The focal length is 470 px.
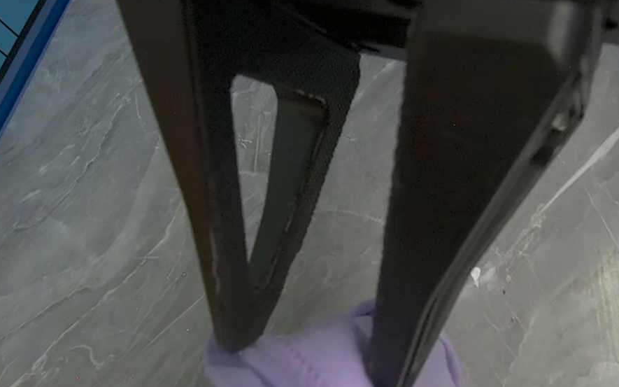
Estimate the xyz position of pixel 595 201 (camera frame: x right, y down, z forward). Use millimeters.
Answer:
(209, 5, 320)

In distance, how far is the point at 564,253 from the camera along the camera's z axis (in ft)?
1.020

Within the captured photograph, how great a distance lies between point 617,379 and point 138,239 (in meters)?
0.411

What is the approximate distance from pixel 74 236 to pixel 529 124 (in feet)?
1.704

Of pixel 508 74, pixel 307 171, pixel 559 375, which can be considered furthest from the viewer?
pixel 559 375

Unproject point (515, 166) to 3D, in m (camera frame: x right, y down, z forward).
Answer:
(0.029, -0.004, 0.063)

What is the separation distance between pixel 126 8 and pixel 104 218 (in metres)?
0.446

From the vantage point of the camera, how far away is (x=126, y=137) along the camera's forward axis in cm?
55.1

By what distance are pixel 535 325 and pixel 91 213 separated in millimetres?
434

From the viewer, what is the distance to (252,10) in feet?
0.324

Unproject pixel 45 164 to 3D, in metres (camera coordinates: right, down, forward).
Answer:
(-0.295, -0.029, 0.580)

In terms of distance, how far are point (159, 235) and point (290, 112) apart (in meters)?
0.360

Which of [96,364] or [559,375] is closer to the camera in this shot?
[559,375]

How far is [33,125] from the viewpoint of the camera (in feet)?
2.059

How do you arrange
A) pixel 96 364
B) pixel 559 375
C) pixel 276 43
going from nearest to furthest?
pixel 276 43 < pixel 559 375 < pixel 96 364

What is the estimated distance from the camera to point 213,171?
99 millimetres

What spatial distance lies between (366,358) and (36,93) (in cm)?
68.7

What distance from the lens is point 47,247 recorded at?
0.511 m

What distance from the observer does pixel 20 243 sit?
530 mm

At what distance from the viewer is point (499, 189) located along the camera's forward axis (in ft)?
0.211

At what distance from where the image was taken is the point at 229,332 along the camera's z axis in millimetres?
114

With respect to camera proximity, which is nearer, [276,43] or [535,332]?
[276,43]
